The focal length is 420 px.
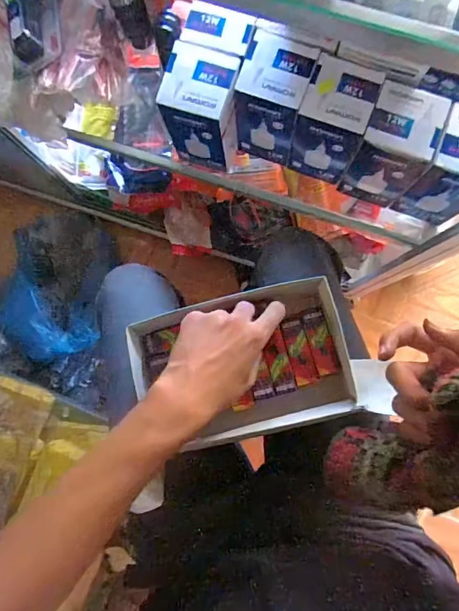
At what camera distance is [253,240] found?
1.022 metres

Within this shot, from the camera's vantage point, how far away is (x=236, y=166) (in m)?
0.870

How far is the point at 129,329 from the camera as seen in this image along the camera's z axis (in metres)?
0.457

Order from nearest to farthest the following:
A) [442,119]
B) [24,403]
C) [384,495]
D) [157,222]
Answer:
1. [384,495]
2. [442,119]
3. [24,403]
4. [157,222]

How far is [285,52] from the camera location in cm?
50.9

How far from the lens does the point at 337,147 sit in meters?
0.547

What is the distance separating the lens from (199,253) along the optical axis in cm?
99.7

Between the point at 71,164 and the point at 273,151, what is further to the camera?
the point at 71,164

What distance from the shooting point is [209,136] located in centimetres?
55.7

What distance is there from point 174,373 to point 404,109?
41.5 centimetres

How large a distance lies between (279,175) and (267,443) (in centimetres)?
55.7

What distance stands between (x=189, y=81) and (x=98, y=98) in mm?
198

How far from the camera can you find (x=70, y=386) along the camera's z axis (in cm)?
96.8

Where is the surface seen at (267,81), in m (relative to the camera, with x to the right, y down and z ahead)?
(0.047, -0.274, 0.507)

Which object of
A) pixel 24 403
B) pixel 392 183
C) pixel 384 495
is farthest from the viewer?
pixel 24 403

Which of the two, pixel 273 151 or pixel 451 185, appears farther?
pixel 273 151

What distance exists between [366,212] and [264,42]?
0.553 meters

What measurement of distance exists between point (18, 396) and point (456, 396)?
84.0cm

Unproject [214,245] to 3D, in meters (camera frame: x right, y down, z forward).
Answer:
(-0.037, -0.148, 1.021)

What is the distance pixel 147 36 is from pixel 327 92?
0.344m

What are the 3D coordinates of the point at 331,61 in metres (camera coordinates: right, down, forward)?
(0.126, -0.301, 0.512)

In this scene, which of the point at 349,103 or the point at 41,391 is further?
the point at 41,391

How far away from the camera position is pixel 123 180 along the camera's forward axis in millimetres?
907
